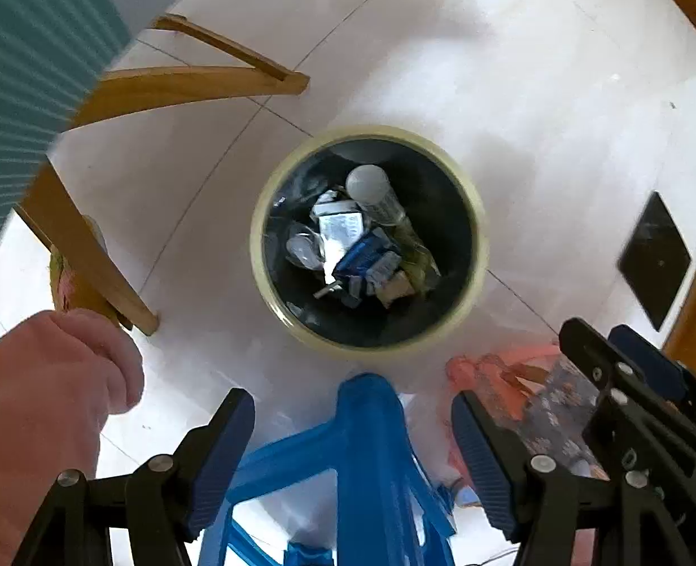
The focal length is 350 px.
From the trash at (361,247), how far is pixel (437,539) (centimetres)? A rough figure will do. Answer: They're about 63 centimetres apart.
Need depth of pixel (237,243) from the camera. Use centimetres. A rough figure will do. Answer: Roughly 68 centimetres from the viewpoint.
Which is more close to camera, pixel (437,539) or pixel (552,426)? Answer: Pixel (552,426) is in front.
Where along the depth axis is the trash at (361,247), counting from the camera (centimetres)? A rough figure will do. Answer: About 52 centimetres.
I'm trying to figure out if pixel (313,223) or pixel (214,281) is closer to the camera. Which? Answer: pixel (313,223)
